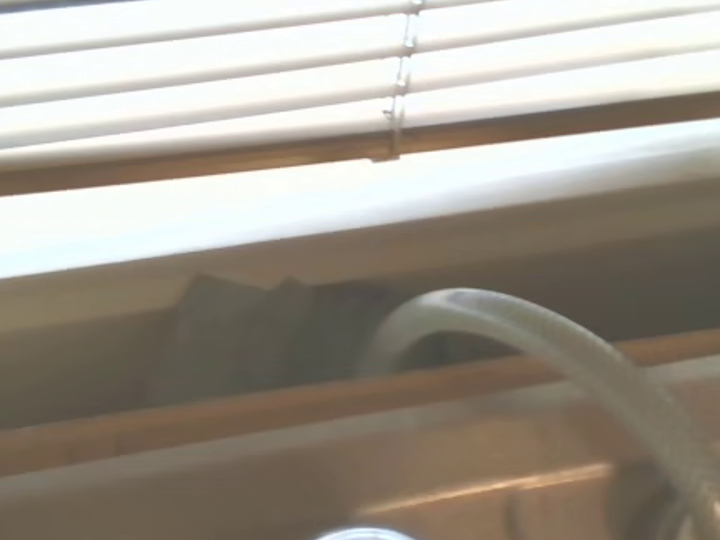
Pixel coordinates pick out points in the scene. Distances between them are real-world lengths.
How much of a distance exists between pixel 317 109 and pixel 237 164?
3.5cm

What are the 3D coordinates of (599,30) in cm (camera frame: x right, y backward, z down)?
(8.6, -36.8, -8.6)

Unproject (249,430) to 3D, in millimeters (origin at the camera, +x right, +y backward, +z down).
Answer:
(-32, -288, 47)

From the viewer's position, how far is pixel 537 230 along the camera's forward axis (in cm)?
41.5

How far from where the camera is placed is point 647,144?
1.369 ft

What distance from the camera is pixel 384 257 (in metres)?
0.40

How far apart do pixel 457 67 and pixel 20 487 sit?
0.674 ft

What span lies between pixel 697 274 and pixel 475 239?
0.398 feet

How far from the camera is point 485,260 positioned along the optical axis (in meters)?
0.42

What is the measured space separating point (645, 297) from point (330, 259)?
163 millimetres

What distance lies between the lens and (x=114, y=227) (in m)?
0.38

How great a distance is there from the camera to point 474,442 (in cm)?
26.8

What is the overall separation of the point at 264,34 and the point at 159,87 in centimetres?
3.8

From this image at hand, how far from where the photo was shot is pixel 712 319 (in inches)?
19.53

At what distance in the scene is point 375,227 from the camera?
388mm

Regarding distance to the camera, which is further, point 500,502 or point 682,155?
point 682,155

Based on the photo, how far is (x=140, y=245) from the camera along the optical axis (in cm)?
37.4

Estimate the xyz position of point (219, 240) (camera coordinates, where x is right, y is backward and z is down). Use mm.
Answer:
(-53, -378, -11)

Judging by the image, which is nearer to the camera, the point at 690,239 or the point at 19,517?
the point at 19,517

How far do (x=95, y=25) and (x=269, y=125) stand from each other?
0.241 feet
